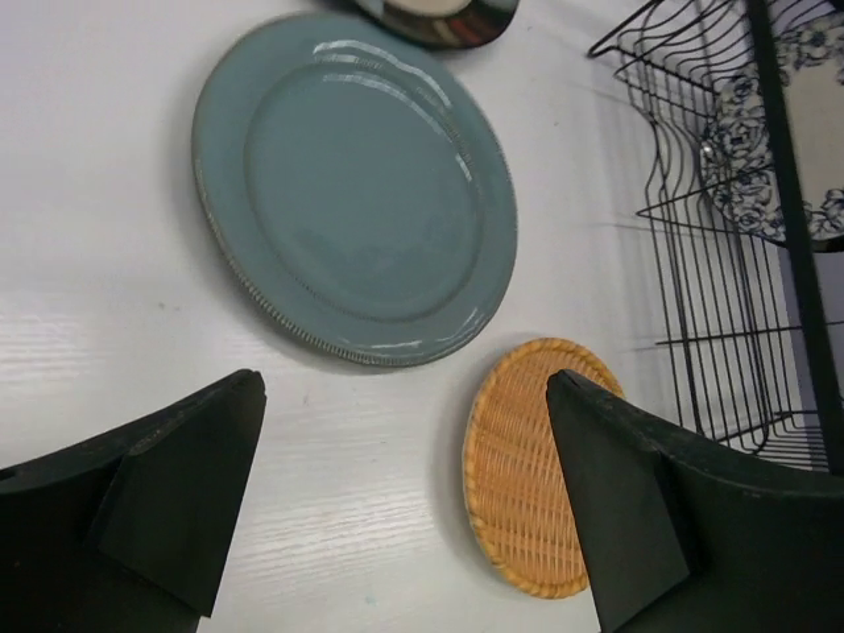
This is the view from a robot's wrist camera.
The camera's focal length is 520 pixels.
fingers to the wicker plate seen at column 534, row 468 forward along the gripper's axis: 0.067 m
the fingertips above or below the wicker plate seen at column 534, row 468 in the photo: above
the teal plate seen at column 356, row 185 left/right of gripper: left
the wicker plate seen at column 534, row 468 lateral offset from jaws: right 0.083 m
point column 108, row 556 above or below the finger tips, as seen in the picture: below
